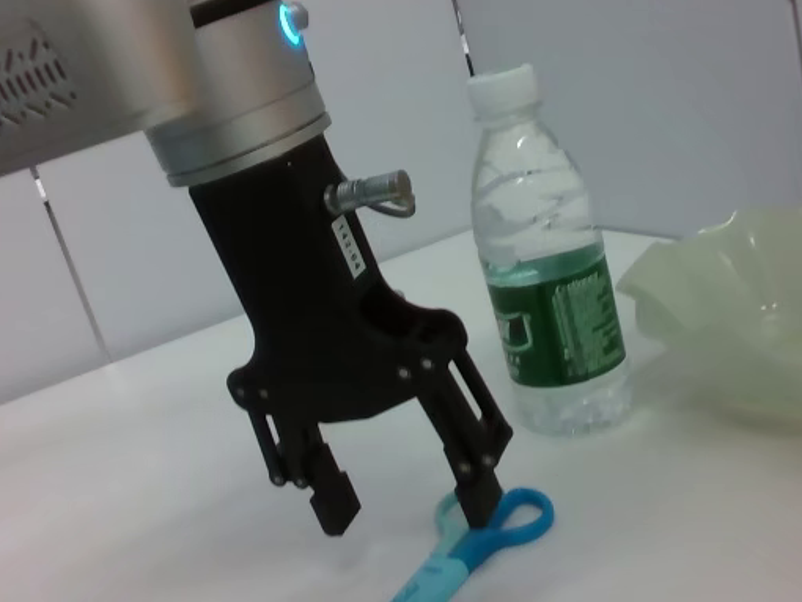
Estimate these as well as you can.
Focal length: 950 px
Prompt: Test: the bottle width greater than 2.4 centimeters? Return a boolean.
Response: true

